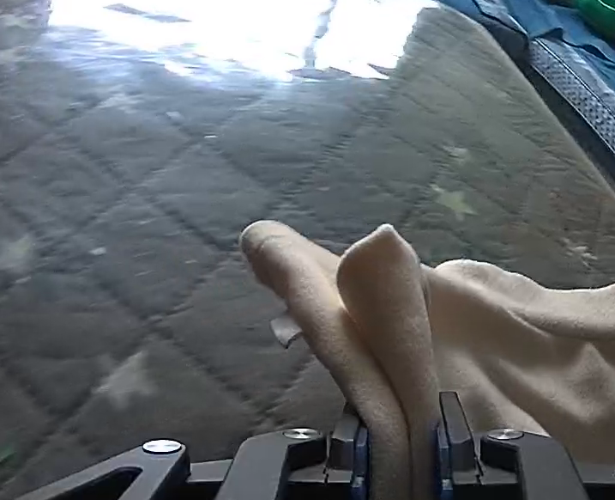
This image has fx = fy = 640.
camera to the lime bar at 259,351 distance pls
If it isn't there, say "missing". missing
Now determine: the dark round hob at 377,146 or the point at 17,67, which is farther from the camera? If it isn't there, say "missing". missing
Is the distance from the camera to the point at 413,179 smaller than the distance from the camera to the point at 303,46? Yes
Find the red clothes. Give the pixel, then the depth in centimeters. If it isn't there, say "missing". missing
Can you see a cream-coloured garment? Yes
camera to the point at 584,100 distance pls The camera is 146.4 cm from the point at 584,100.
